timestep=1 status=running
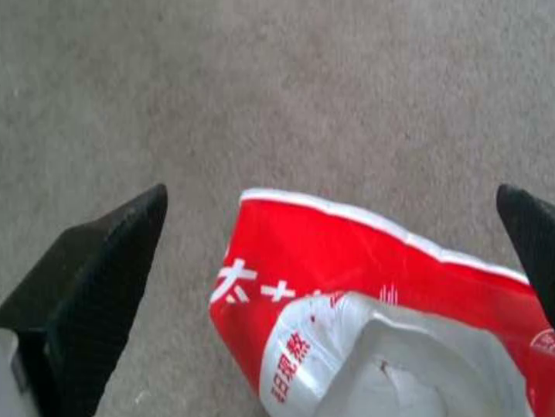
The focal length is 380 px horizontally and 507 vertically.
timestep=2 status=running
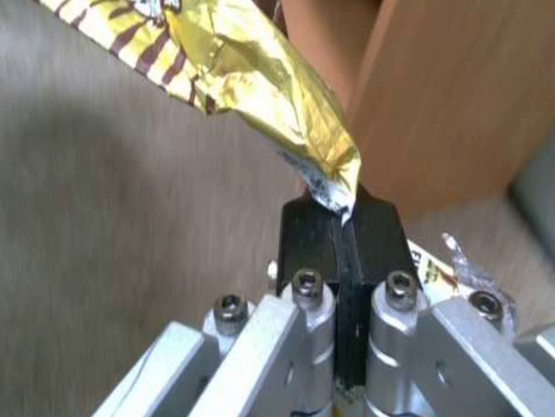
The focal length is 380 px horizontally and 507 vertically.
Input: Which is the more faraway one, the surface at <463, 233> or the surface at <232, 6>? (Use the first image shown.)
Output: the surface at <232, 6>
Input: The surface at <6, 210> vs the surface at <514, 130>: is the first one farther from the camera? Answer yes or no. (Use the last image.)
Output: no
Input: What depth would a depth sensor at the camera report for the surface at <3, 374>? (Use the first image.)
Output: The camera is 66 millimeters from the surface at <3, 374>.
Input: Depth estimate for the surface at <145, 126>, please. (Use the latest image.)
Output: The depth is 424 millimeters.
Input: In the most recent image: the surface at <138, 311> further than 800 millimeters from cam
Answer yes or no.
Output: no
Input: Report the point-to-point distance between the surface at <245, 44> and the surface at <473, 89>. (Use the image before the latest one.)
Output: approx 153 millimeters
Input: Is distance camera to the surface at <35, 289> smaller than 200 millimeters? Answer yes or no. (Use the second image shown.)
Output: no
